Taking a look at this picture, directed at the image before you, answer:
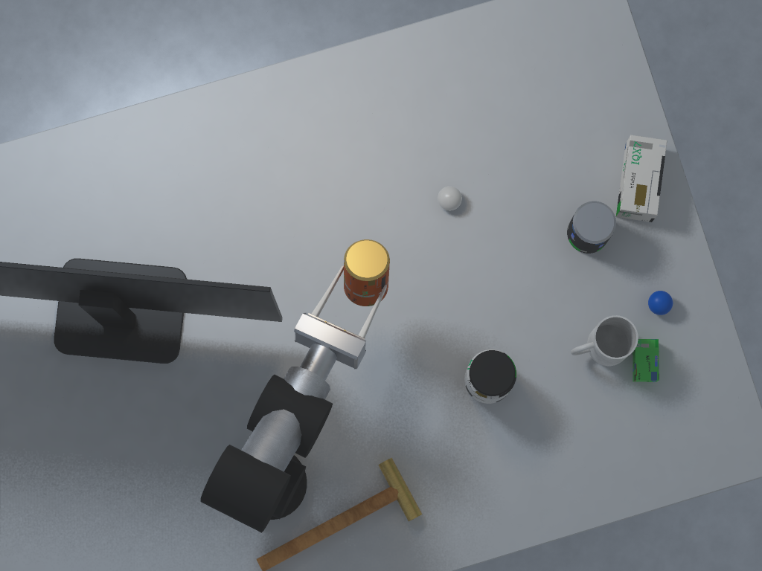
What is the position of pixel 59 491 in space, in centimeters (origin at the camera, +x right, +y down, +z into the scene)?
(-55.4, 35.6, 329.8)

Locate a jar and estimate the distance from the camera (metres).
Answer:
(490,376), 3.204 metres

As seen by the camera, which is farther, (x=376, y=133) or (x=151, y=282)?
(x=376, y=133)

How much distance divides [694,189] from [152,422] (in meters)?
1.450

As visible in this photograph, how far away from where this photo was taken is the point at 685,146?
4.187 m

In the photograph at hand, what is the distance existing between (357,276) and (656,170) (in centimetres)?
59.9

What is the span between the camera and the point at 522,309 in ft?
10.972

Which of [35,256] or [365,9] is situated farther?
[365,9]

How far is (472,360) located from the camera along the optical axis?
3.227m

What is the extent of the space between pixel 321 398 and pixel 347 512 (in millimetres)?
333

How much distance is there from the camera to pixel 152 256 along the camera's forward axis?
335.8 centimetres

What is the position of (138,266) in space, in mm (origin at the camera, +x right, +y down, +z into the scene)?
(-424, -33, 3345)

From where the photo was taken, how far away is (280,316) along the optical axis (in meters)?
3.204

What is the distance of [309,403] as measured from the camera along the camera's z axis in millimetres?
2986

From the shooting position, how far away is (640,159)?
10.866 ft

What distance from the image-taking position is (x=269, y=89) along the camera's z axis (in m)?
3.402

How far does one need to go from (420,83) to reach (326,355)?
0.614 metres

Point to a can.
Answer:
[591, 227]

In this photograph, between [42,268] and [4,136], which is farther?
[4,136]
